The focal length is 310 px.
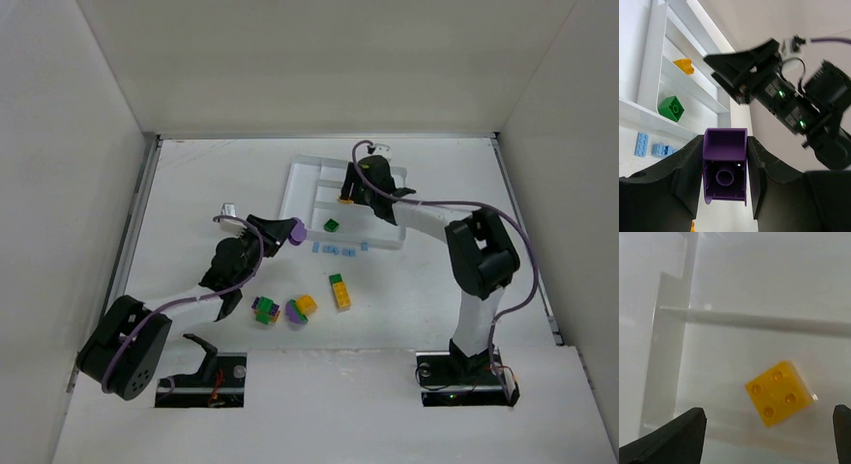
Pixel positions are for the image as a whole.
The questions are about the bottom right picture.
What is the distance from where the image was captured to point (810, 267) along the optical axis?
0.209 metres

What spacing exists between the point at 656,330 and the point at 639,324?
57mm

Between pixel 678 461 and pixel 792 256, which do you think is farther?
pixel 792 256

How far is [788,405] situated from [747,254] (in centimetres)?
11.5

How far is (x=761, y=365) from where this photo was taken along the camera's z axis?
0.217 m

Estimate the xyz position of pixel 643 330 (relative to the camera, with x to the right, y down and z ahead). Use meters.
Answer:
(-0.073, -0.013, 0.264)

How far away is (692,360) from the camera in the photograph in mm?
240

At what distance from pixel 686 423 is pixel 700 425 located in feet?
0.073

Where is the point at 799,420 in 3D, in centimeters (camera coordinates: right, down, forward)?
(4.3, 4.9, 20.1)

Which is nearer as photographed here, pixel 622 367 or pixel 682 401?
pixel 682 401

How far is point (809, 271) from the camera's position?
21.0 cm

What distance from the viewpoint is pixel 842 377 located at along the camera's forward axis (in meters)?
0.193

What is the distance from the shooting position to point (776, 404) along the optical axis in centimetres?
18.8

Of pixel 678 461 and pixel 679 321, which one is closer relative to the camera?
pixel 678 461

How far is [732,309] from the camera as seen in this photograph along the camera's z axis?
9.06 inches

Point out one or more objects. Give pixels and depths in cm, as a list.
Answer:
- yellow brick (776, 392): 18.9 cm

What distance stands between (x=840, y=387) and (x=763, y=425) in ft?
0.194

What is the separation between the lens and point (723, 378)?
0.747 ft
